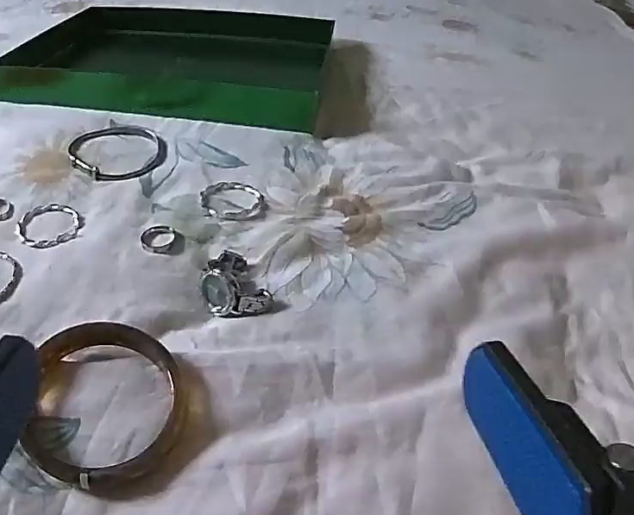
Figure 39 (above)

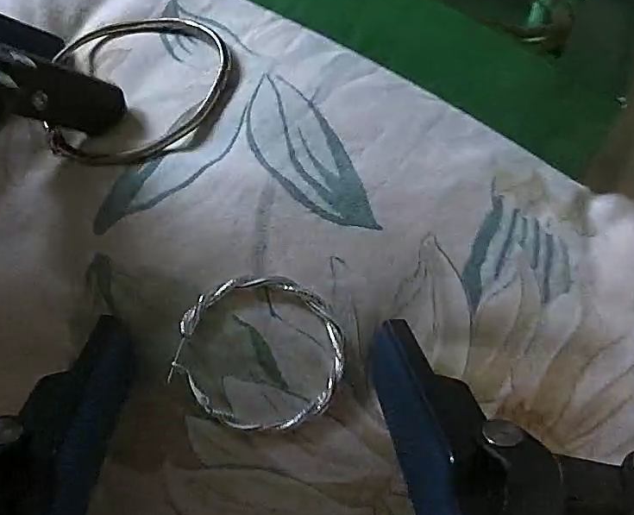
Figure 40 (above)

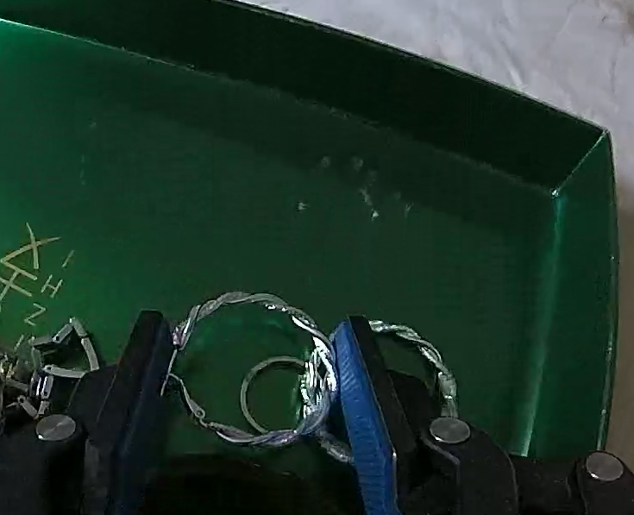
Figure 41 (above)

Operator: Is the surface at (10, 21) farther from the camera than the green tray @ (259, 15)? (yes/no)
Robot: Yes
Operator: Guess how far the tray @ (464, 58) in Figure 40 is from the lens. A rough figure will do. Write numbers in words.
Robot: Fifteen centimetres
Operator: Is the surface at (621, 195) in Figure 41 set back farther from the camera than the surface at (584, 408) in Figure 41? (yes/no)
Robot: Yes
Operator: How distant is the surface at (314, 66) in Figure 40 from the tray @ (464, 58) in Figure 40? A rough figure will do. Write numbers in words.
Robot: Five centimetres
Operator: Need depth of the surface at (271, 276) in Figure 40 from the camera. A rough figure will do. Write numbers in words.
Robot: Thirteen centimetres
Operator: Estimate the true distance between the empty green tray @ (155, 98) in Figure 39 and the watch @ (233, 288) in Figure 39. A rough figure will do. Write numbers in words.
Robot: Twenty centimetres
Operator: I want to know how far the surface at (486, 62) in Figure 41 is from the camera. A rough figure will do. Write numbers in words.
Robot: Nineteen centimetres
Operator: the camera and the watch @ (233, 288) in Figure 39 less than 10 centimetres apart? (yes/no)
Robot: No
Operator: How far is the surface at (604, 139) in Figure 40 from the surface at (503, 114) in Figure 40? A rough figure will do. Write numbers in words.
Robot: Three centimetres
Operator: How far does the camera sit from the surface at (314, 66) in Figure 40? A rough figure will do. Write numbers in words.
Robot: Sixteen centimetres
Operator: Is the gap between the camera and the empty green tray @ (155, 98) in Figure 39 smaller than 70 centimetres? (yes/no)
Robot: Yes
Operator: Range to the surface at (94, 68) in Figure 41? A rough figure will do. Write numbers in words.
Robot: Seventeen centimetres
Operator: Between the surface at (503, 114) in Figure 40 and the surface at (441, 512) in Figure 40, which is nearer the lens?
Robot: The surface at (441, 512) in Figure 40
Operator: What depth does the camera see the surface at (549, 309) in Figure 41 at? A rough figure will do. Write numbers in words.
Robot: Fifteen centimetres
